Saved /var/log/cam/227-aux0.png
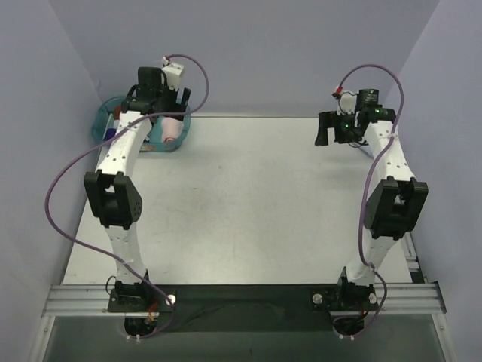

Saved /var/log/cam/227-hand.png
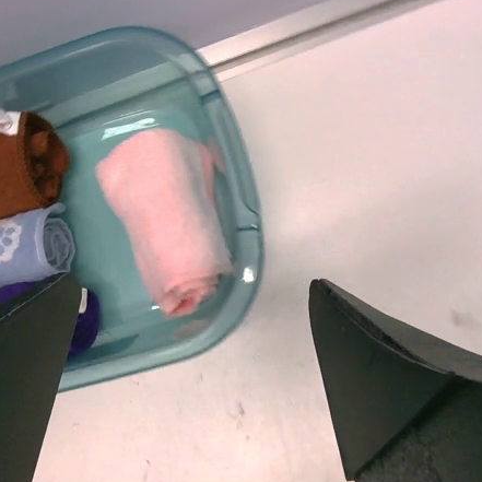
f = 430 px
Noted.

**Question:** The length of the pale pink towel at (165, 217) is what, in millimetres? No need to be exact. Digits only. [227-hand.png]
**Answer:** 134

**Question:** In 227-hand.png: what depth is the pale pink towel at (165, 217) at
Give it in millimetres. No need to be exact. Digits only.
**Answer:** 316

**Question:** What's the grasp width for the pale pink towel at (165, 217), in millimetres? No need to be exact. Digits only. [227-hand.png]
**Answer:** 72

